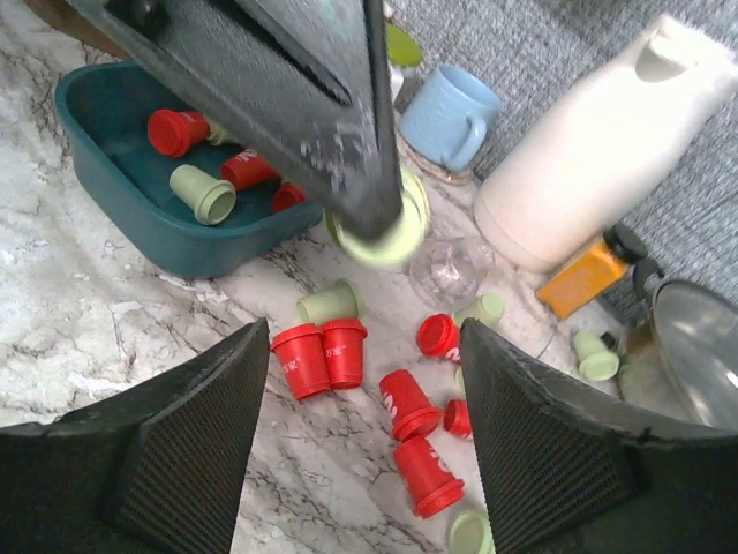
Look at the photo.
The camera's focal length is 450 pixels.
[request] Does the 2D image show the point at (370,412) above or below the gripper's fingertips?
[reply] below
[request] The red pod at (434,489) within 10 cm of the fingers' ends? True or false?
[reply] false
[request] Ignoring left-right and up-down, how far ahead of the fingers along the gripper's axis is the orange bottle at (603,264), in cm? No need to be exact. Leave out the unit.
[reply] 20
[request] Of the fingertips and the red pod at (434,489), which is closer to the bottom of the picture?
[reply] the red pod at (434,489)
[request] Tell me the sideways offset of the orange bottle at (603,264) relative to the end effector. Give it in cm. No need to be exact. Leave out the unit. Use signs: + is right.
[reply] +22
